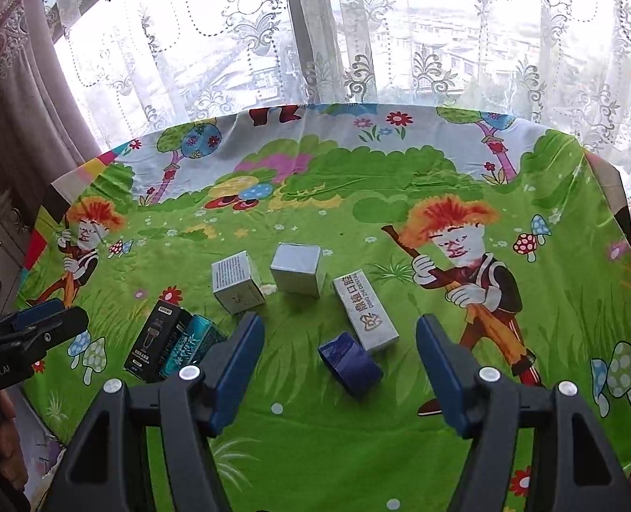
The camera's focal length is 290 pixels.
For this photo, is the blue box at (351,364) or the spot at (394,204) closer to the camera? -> The blue box at (351,364)
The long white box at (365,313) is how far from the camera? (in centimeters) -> Around 24.0 centimeters
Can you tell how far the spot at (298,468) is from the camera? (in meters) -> Around 0.176 meters
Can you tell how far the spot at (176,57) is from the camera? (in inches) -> Around 18.0 inches
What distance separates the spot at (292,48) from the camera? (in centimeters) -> Around 45.4 centimeters
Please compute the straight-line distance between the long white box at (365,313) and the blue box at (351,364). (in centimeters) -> Around 5.1 centimeters
